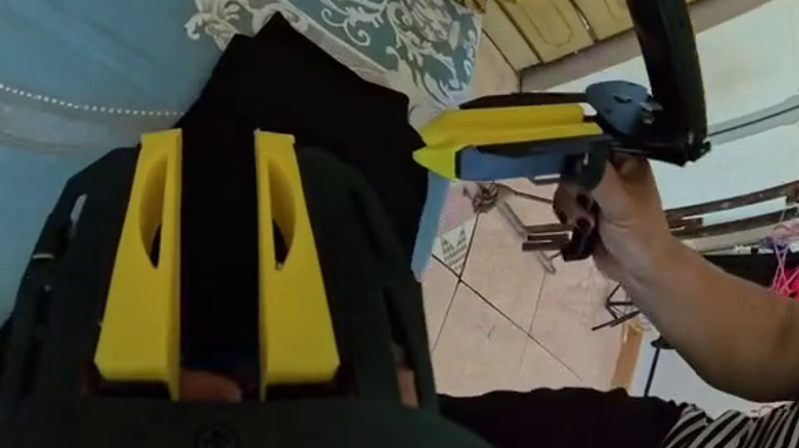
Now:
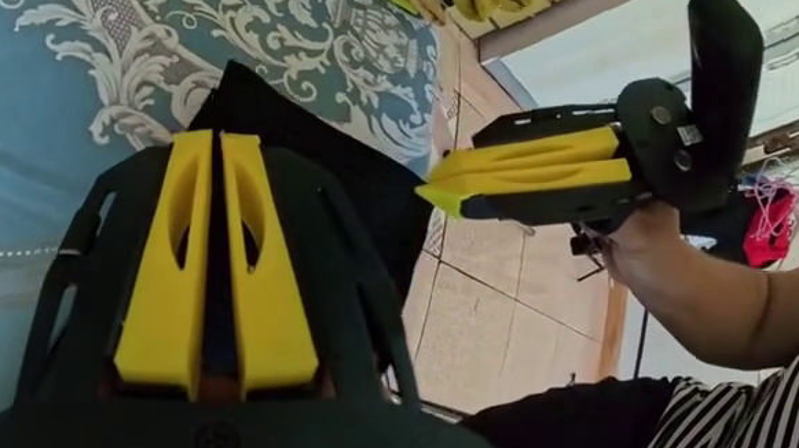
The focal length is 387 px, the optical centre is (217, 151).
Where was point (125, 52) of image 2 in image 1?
out of view
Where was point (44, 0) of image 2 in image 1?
out of view
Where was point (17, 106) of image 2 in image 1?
out of view
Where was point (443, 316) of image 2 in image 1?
[456, 336]
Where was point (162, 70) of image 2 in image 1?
out of view
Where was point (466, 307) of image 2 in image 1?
[480, 332]
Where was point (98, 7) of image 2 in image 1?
out of view
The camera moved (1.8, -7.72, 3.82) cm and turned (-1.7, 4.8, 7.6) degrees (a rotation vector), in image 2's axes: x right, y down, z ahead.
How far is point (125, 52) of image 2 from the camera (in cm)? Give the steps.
Match in image 1: out of view, so can't triangulate
Estimated depth ≈ 23.7 cm
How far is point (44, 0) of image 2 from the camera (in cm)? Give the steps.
Match in image 1: out of view, so can't triangulate
Estimated depth ≈ 22.3 cm
